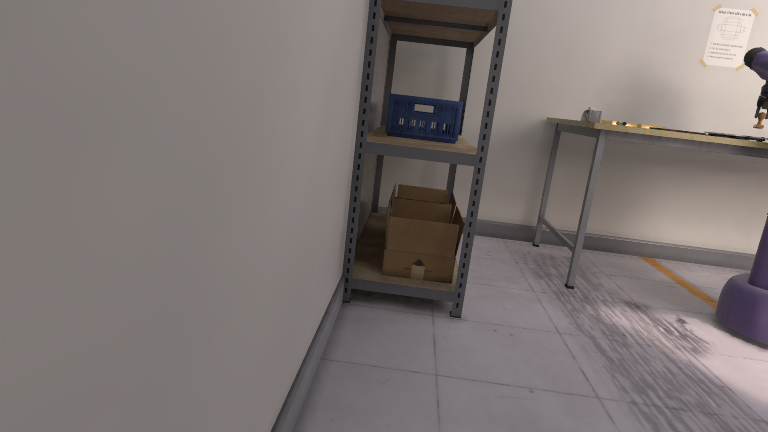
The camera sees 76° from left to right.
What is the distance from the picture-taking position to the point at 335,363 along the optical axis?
140.4cm

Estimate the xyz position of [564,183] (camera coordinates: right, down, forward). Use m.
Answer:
(1.073, -0.193, 2.932)

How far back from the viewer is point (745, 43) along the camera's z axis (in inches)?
106.05

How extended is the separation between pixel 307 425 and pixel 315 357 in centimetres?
21.6

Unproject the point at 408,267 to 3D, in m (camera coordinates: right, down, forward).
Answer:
(0.092, 0.193, 1.849)

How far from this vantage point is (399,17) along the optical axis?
82.31 inches

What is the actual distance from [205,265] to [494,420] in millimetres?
960

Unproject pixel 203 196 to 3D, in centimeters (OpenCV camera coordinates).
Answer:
(-18.2, -2.0, 49.8)

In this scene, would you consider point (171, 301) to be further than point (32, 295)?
Yes

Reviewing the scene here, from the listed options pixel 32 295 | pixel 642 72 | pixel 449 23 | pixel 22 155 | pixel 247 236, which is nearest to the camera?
pixel 22 155

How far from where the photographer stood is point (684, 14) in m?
2.685

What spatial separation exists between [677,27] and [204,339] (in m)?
3.044

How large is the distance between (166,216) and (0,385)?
7.30 inches

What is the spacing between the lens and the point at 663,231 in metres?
2.953

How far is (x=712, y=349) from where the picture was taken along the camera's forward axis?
179.2cm

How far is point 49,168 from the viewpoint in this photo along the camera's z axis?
28.1cm

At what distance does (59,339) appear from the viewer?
0.308 m

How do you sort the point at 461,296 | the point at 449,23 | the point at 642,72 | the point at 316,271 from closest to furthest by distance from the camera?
the point at 316,271 < the point at 461,296 < the point at 449,23 < the point at 642,72

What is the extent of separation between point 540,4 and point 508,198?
43.21 inches

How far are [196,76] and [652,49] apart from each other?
2935mm

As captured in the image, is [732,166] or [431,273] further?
[732,166]

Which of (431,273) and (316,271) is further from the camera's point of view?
(431,273)

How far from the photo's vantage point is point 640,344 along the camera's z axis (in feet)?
5.784
